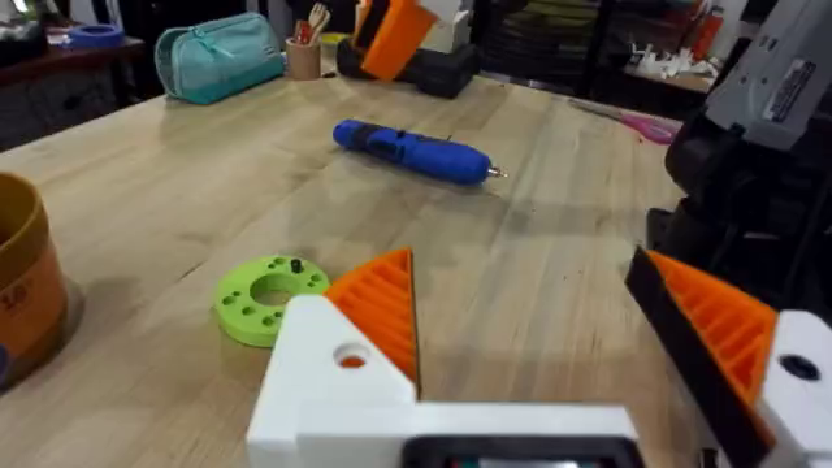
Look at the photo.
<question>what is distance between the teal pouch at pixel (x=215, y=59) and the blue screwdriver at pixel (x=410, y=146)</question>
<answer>34.2cm</answer>
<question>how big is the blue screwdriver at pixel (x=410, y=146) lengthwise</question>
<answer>22.2cm</answer>
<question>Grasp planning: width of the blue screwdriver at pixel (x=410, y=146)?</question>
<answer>4.7cm</answer>
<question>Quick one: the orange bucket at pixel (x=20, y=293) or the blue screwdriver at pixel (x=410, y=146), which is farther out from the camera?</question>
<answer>the blue screwdriver</answer>
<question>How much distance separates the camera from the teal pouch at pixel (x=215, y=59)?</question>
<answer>69.2cm</answer>
